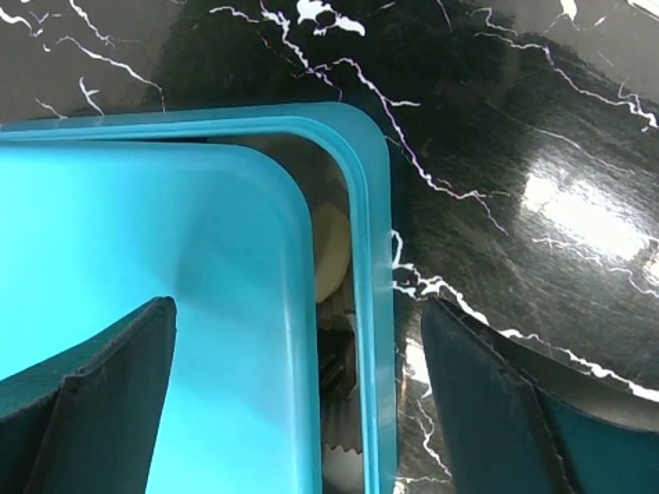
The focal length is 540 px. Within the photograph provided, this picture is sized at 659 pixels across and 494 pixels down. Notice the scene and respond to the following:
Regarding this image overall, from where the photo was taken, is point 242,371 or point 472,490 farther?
point 242,371

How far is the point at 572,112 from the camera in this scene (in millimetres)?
185

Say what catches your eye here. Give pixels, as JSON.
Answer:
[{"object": "box", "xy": [374, 222]}]

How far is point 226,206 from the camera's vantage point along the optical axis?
0.469ft

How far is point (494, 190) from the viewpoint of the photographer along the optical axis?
19.9 centimetres

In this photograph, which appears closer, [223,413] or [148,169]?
[148,169]

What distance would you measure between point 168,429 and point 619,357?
16.7cm

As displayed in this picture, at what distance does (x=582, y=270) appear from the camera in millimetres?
201

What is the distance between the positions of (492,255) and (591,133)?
0.05 m

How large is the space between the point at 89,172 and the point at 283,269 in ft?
0.20

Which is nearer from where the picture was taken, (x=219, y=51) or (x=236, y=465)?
(x=236, y=465)

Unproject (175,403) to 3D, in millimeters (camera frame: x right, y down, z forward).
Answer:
(-49, 50, 171)

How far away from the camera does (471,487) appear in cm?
10.9

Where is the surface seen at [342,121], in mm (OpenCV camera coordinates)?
(4, -40, 170)

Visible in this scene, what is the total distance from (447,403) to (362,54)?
12.6cm

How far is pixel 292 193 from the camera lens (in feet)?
0.47

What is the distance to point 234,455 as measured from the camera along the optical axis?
0.564ft

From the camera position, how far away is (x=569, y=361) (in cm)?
21.4
